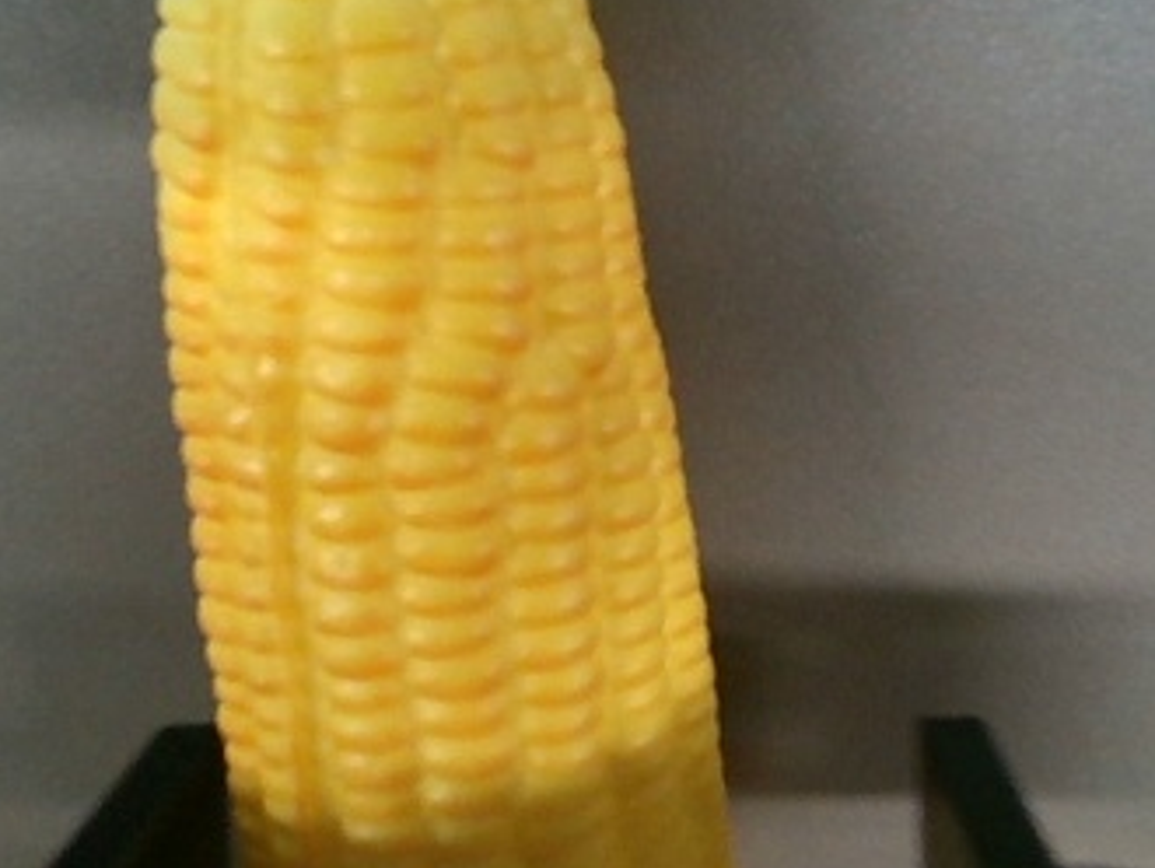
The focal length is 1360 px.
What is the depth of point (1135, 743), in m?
0.161
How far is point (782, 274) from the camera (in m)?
0.147
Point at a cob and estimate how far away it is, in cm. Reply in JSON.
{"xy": [411, 432], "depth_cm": 10.7}
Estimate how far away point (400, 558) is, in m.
0.109
